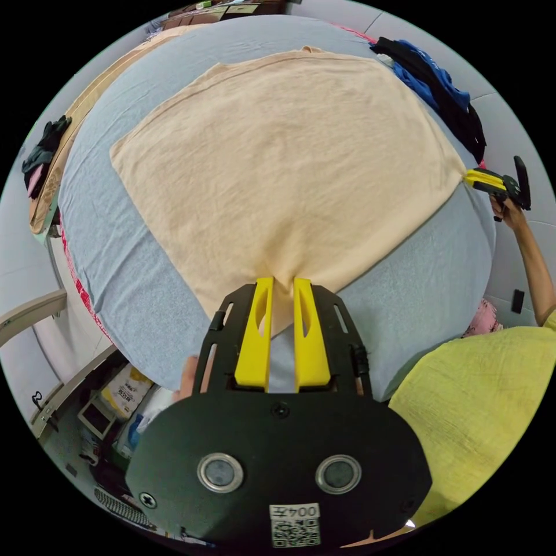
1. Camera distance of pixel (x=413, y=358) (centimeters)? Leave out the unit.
28.0
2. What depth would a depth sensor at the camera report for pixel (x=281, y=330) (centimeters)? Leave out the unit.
21.8
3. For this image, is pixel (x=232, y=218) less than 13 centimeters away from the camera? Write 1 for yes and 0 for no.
0
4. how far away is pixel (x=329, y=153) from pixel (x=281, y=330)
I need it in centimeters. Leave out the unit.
25.8
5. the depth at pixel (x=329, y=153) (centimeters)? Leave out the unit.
17.9
